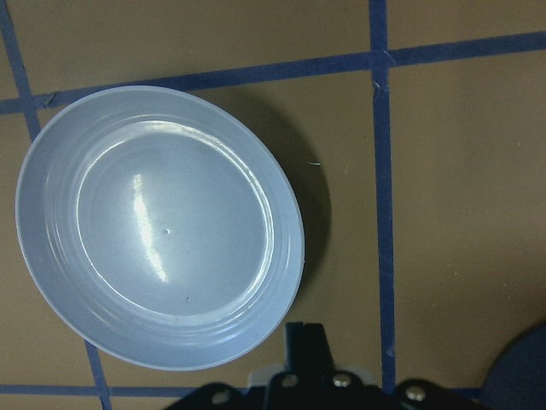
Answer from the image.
Question: How far from the camera would you say the spot at <449, 177> is in centimetres?
Answer: ~25.0 cm

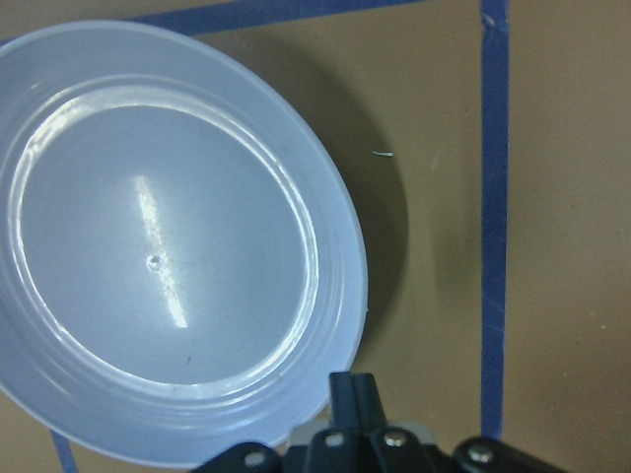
Question: How far from the camera would you say the spot at <521, 342> is in centimetres?
Answer: ~20.4 cm

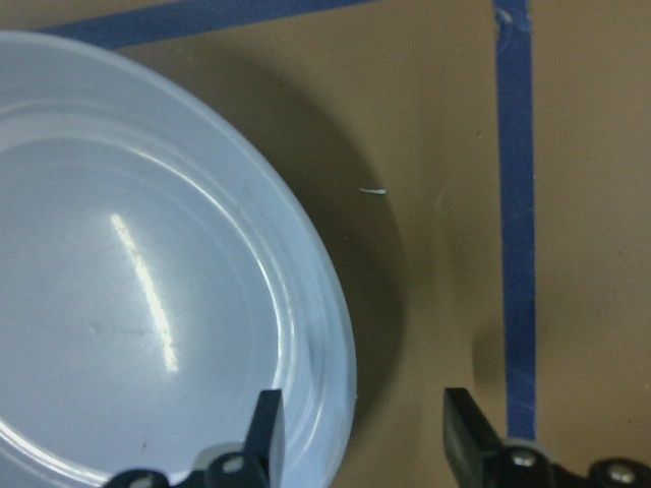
Question: How far from the camera would you say the spot at <467, 389> is in centimetres?
Answer: ~16.6 cm

